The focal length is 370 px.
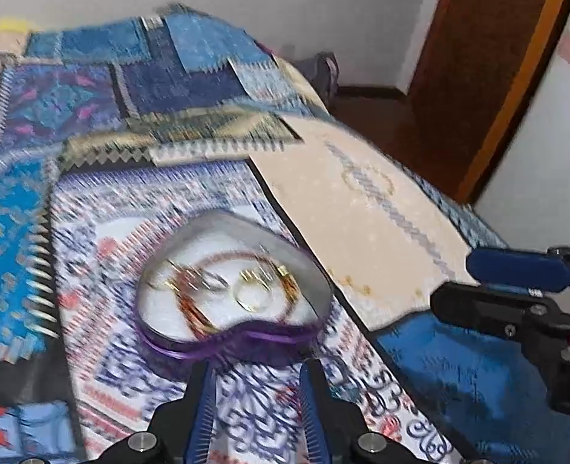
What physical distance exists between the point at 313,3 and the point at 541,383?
5.858 feet

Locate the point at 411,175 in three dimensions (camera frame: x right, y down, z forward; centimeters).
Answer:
(13.8, -6.4, 38.6)

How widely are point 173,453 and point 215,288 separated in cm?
12.4

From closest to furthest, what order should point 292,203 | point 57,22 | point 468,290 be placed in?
point 468,290 → point 292,203 → point 57,22

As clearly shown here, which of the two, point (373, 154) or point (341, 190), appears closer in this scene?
point (341, 190)

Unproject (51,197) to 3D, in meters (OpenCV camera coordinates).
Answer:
(-0.170, -0.031, 0.235)

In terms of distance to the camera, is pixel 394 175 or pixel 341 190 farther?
pixel 394 175

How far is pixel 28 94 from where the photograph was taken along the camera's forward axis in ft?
1.45

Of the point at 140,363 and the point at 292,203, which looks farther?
the point at 292,203

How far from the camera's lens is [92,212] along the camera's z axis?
0.23 meters

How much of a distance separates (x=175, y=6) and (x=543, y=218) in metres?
1.17

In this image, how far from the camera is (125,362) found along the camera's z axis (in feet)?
0.54

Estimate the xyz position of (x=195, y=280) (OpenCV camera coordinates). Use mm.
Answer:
(-47, 25, 190)

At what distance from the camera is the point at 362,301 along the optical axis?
0.756ft

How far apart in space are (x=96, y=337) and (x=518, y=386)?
0.24m

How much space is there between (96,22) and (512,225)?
1.65 metres

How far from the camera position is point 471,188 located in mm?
1191

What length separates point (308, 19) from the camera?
157.5 cm

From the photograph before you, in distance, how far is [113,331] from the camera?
17.7 cm

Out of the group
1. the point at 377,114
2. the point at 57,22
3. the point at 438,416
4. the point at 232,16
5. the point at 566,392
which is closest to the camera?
the point at 566,392

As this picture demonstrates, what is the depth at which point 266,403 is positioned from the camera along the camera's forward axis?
6.46 inches

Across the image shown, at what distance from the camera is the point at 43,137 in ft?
1.28

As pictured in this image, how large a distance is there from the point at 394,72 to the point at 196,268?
226.8 centimetres
